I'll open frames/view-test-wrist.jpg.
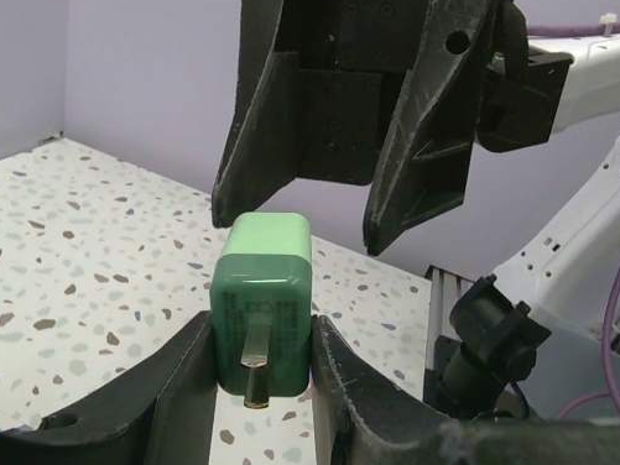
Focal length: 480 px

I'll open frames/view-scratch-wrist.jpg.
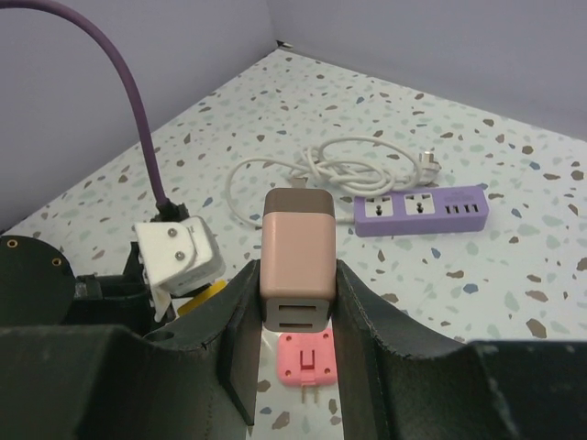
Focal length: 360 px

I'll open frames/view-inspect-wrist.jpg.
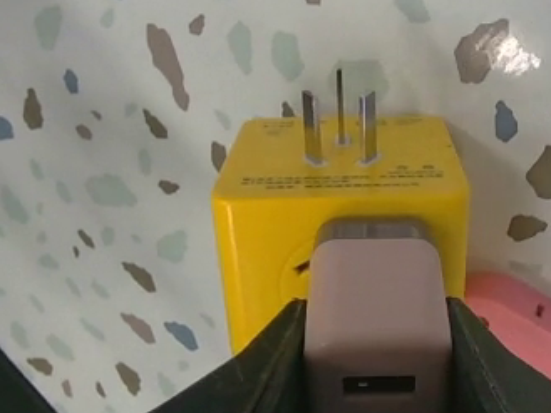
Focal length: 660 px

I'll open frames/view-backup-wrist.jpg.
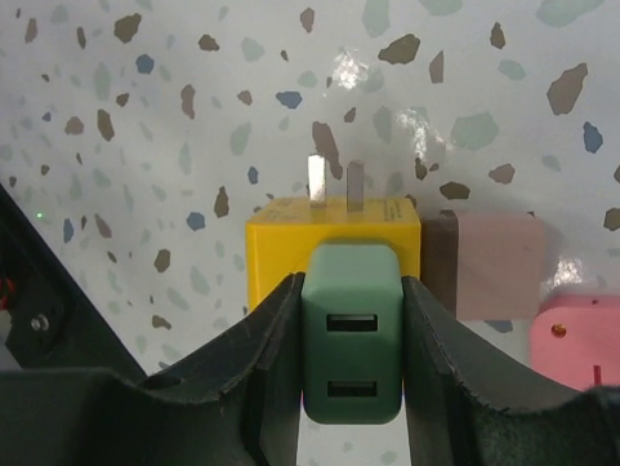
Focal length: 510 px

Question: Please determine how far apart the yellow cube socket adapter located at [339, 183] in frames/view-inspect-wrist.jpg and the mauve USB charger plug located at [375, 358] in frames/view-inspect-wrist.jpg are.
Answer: roughly 0.050 m

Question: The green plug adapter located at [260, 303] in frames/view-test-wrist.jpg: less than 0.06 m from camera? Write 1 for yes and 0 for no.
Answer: 0

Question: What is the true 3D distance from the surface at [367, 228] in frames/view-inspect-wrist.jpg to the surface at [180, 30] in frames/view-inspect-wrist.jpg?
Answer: They're about 0.126 m apart.

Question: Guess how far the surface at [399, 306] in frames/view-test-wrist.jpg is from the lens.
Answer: About 0.705 m from the camera.

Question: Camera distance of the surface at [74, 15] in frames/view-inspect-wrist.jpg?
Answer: Looks like 0.259 m.

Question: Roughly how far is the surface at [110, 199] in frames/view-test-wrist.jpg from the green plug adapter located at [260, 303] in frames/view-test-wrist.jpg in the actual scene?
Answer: Around 0.680 m, point to point.

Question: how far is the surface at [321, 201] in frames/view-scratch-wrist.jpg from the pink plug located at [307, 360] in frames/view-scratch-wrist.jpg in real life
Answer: approx 0.271 m

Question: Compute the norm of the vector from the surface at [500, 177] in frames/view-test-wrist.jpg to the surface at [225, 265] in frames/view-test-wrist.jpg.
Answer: Close to 0.709 m.

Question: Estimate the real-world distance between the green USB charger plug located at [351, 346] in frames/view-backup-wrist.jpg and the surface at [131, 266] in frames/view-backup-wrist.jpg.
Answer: Just about 0.281 m.

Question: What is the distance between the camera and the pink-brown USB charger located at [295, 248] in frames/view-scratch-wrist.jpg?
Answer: Maybe 0.125 m.

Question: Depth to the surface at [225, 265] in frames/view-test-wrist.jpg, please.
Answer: 0.127 m or so.

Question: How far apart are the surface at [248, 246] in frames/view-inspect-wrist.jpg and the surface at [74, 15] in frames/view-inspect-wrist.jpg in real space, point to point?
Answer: That's roughly 0.148 m.

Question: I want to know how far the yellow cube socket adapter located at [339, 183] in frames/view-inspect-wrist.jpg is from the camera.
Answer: Looks like 0.152 m.

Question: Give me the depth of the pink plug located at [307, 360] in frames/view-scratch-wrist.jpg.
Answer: It's roughly 0.365 m from the lens.

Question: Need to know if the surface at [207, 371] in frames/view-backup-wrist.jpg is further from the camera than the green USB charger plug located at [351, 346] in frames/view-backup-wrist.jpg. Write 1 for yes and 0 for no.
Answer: 0

